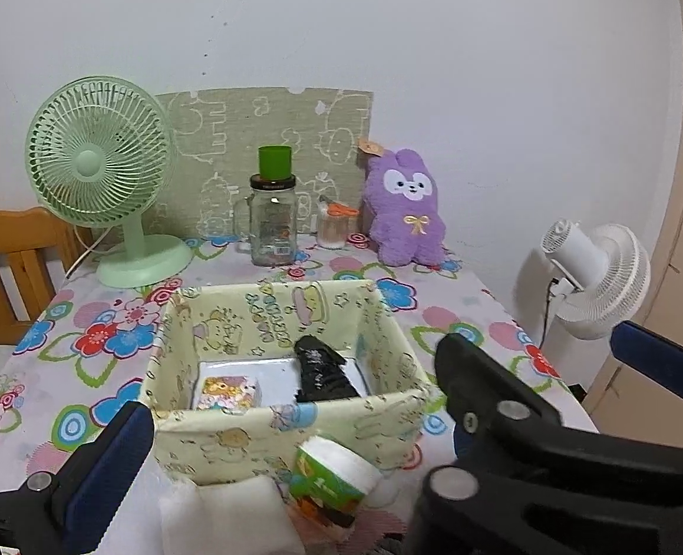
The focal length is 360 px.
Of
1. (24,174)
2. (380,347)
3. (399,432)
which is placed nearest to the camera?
(399,432)

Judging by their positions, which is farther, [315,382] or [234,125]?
[234,125]

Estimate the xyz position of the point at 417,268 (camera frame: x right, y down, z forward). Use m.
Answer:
(0.131, -0.016, 0.614)

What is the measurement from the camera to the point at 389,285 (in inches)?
21.75

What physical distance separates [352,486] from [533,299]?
93.2 centimetres

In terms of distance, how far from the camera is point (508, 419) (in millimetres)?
65

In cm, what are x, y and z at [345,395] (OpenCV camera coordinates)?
(0.5, 10.0, 29.8)

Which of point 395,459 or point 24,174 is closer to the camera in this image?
point 395,459

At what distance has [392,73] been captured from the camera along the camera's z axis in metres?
0.599

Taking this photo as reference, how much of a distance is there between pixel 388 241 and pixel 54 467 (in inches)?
22.19

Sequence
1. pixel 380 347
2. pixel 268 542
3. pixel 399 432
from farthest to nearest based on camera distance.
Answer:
pixel 380 347 > pixel 399 432 > pixel 268 542

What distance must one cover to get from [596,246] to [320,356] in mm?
716

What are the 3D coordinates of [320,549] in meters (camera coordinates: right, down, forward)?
(-0.009, 0.192, 0.205)

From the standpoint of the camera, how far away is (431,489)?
48 mm

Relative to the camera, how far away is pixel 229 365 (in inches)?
13.97

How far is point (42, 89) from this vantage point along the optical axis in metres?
0.445

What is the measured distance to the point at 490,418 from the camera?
7.0 centimetres

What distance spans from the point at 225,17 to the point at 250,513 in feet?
2.273

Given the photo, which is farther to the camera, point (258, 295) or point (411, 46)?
point (411, 46)

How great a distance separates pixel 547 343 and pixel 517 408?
3.982 feet

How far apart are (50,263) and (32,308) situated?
5.36 inches

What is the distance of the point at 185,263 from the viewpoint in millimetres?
568

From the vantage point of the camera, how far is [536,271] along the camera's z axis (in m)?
0.890
